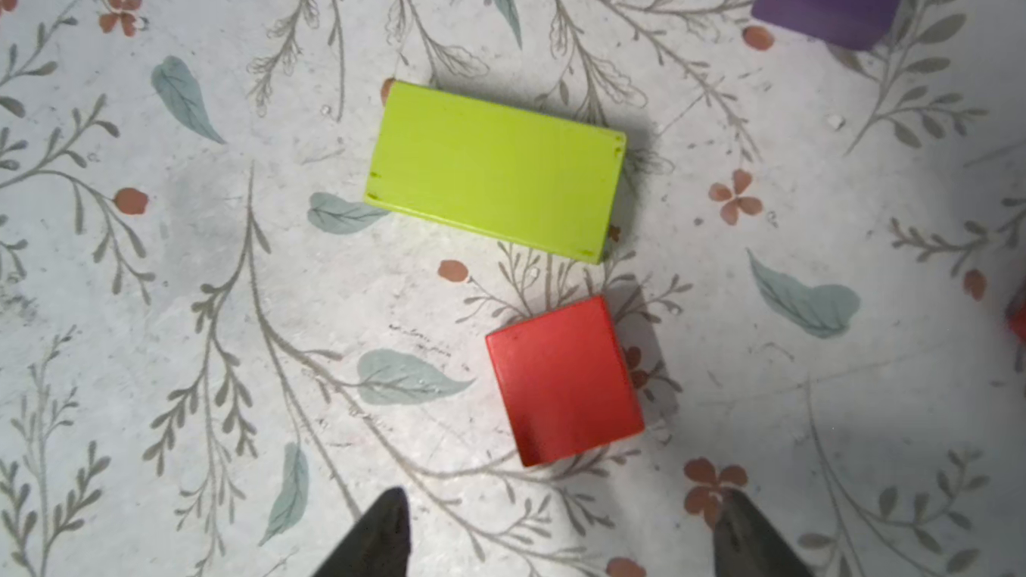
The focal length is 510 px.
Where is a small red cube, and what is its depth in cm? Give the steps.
Location: (566, 381)
Opposite edges: (503, 403), (625, 363)
Size in the image = sqrt((625 - 503)**2 + (403 - 363)**2) = 128 px
True size ~ 2.9 cm
Depth = focal length * true size / size in the image = 510 * 2.9 / 128 = 11.6 cm
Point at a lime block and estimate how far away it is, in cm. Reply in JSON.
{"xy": [494, 170], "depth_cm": 12.1}
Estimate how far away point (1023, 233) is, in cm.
11.9
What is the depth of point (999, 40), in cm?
12.2
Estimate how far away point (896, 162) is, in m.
0.123
